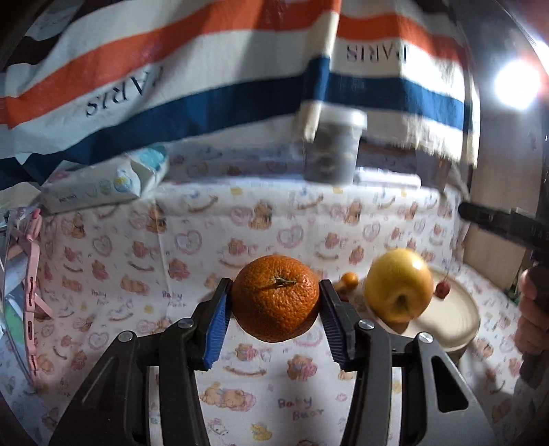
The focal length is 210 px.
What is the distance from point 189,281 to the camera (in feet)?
0.873

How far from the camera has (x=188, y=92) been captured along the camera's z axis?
204 millimetres

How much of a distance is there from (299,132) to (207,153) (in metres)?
0.193

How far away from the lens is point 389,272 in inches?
8.01

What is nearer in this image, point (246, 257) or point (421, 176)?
point (246, 257)

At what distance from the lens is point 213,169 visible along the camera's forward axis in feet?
1.067

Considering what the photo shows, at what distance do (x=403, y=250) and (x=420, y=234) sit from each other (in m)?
0.183

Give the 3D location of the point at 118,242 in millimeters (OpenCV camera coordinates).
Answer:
(-206, 18, 225)

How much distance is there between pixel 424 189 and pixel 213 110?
1.271 feet

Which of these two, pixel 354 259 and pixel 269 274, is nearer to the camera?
pixel 269 274

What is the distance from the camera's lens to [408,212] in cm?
31.4

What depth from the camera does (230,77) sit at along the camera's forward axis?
21.4cm

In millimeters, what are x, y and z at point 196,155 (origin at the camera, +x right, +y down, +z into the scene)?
(-138, -131, 342)

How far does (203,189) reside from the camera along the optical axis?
0.801 ft

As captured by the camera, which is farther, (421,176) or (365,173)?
(421,176)

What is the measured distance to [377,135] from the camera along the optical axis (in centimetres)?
29.7

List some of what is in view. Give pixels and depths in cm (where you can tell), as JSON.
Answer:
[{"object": "yellow apple", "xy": [398, 286], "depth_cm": 19.5}, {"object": "cream plate", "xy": [459, 323]}, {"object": "small red fruit", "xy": [442, 291], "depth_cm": 24.0}, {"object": "teddy-bear cloth", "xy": [137, 274], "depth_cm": 24.5}]

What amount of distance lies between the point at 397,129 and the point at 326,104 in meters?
0.127
